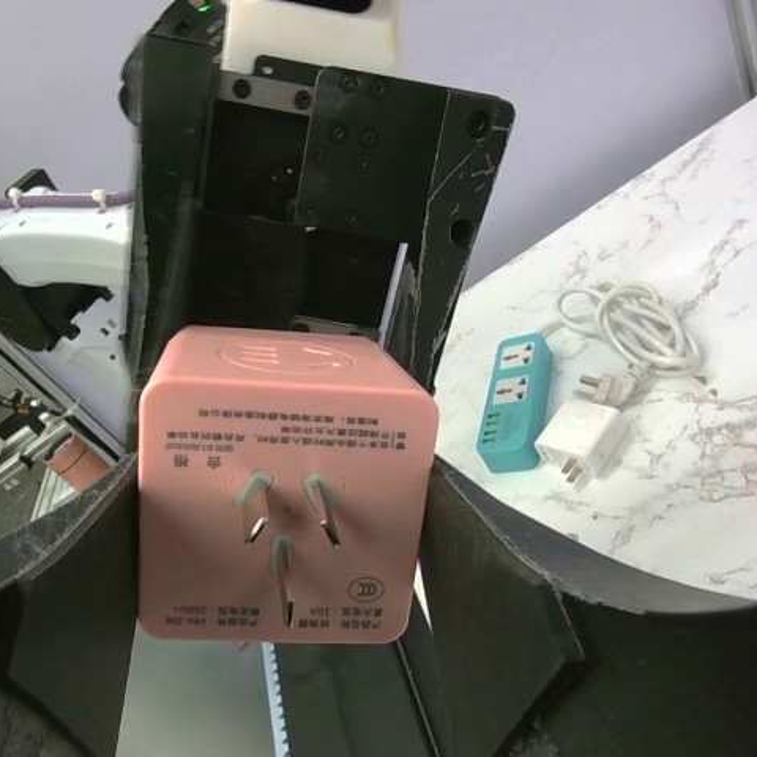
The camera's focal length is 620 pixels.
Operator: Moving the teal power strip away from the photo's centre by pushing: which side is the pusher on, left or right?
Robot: Left
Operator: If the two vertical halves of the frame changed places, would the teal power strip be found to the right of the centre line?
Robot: No
